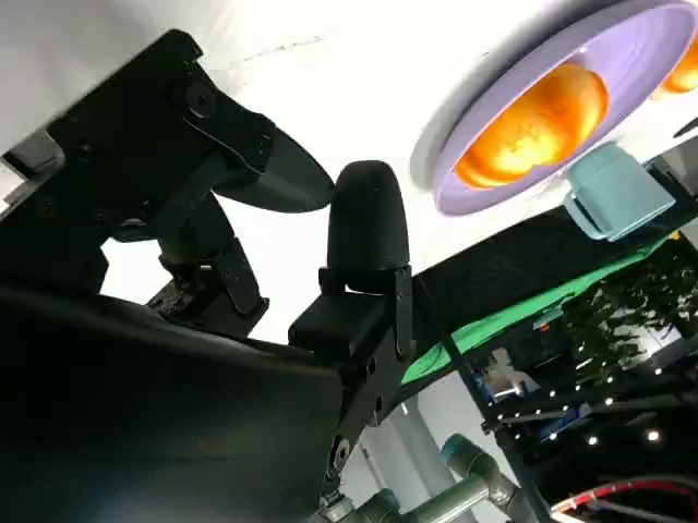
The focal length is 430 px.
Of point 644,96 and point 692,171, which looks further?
point 692,171

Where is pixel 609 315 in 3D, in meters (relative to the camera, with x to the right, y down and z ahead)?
(2.392, 0.462, 3.905)

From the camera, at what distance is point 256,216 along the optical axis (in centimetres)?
27.0

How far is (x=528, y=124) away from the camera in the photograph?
247mm

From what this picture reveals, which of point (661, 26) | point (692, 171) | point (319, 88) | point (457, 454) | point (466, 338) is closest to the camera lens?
point (319, 88)

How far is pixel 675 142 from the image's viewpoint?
2.200ft

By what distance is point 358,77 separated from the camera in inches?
7.83

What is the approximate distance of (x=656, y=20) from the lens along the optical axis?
26.3cm

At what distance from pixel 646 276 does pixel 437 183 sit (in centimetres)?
451.0

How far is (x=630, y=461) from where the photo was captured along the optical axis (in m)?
4.605

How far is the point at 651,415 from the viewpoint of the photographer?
451.6 cm

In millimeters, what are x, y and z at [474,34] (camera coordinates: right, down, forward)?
(62, -114, 209)

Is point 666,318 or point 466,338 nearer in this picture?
point 466,338

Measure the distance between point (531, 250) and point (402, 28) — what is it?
851mm

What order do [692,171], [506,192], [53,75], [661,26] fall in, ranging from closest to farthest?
[53,75], [661,26], [506,192], [692,171]

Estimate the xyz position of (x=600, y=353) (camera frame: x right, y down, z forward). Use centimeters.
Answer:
(228.5, 80.5, 386.0)

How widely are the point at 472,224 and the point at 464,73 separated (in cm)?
29.9

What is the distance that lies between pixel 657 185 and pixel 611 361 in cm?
407.1

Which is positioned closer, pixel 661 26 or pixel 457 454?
pixel 661 26

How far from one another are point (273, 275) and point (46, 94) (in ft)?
0.774

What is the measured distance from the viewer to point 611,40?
273 mm

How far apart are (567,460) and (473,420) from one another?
4.126 m

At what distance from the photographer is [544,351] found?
3618 millimetres
